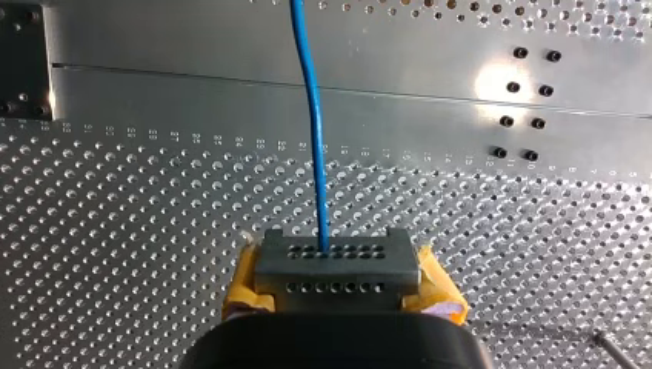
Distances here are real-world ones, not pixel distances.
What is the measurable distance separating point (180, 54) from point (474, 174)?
0.967 ft

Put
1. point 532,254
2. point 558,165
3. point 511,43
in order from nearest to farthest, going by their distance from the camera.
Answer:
point 511,43 → point 558,165 → point 532,254

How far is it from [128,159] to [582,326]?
0.50 metres

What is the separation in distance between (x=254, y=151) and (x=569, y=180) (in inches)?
12.03

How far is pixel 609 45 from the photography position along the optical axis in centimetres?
41.2

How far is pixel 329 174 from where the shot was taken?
1.469ft

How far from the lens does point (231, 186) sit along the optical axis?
1.479 ft

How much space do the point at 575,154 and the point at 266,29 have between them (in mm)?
310

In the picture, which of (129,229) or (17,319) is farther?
(17,319)

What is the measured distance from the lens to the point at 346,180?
449mm

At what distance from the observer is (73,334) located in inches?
19.68

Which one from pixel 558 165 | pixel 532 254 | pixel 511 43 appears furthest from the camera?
pixel 532 254

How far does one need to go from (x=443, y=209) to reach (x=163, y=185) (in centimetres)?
27.5

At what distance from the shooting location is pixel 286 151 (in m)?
0.44

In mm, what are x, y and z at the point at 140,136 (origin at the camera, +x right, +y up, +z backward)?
(-176, 58, -435)

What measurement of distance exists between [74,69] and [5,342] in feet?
1.02

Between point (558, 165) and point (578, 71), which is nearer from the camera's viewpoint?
point (578, 71)

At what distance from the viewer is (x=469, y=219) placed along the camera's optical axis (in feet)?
1.52

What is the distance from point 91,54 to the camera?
16.23 inches

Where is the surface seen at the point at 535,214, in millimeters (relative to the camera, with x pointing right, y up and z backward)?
(206, -17, -461)

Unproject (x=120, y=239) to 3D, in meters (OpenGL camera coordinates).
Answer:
(-0.208, -0.042, -0.467)

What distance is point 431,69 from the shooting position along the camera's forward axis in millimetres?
418

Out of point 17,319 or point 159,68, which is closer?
point 159,68
